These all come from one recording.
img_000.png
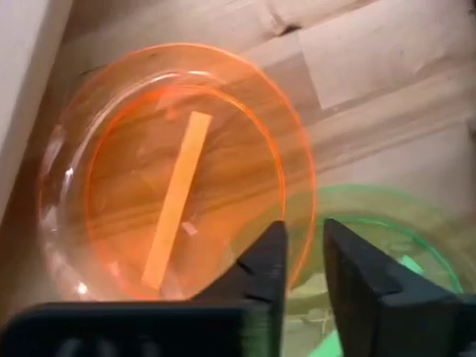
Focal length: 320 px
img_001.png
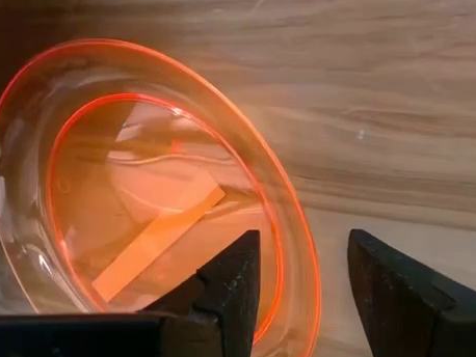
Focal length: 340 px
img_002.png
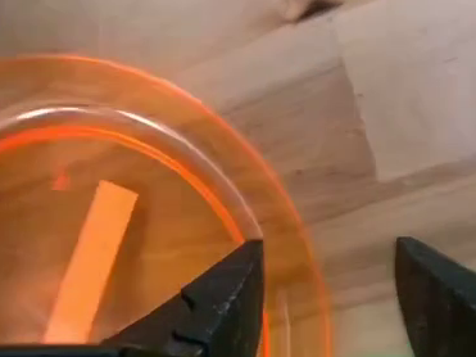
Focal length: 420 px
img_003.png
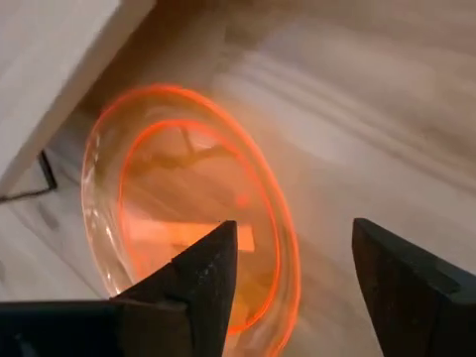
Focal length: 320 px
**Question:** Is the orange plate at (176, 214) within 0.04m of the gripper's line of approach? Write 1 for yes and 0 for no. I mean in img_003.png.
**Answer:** 0

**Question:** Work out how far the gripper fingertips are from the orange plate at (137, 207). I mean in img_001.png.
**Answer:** The gap between the jaw tips and the orange plate at (137, 207) is about 0.079m.

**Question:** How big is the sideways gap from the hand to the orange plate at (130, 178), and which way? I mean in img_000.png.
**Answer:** Seen from the wrist camera, the orange plate at (130, 178) is offset from the fingertips by 0.096m to the left.

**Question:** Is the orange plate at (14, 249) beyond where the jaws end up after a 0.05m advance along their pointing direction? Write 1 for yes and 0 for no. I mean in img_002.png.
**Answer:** 0

